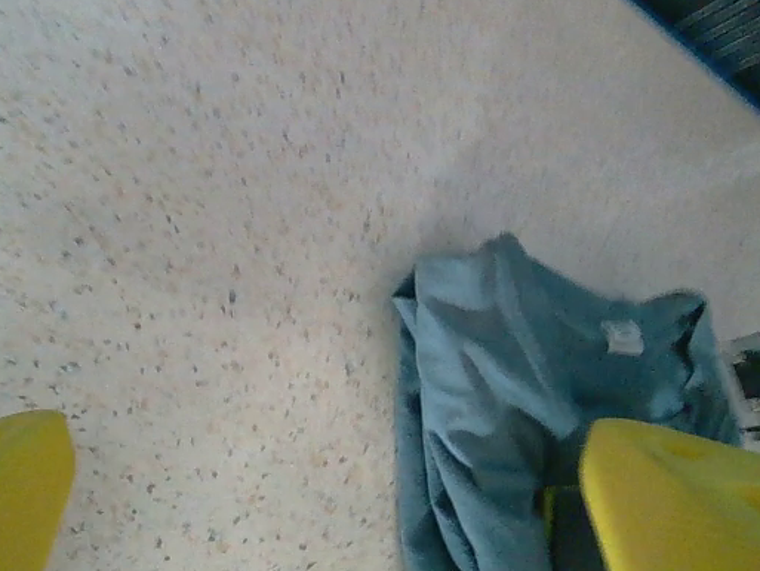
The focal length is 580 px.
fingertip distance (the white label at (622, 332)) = 27.8 centimetres
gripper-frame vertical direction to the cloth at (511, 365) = Down
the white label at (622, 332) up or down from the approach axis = Down
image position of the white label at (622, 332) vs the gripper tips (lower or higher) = Higher
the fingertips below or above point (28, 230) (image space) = Below
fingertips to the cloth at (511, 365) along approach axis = 13.3 centimetres
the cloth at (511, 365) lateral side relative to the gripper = Right
